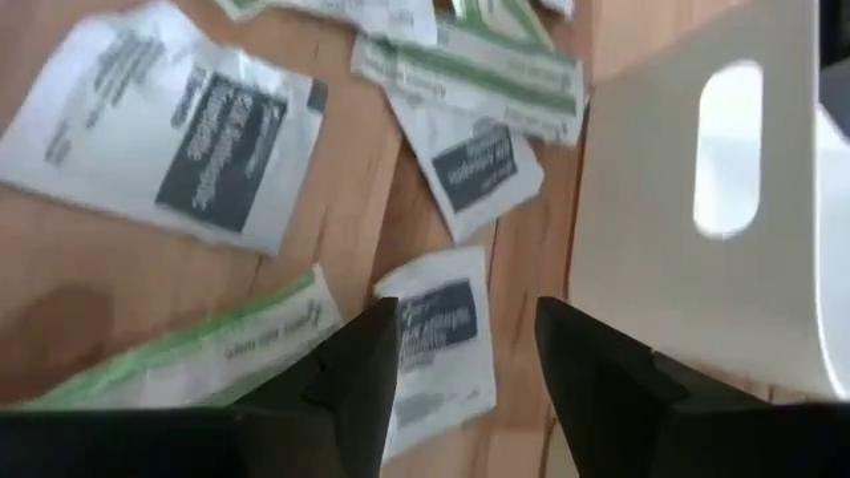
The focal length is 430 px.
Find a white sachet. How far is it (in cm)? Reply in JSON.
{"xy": [438, 286], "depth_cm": 13.6}
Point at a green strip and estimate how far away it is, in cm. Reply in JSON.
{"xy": [157, 353], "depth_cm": 9.3}
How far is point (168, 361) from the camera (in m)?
0.094
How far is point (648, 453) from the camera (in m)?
0.061
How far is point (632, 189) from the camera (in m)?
0.159
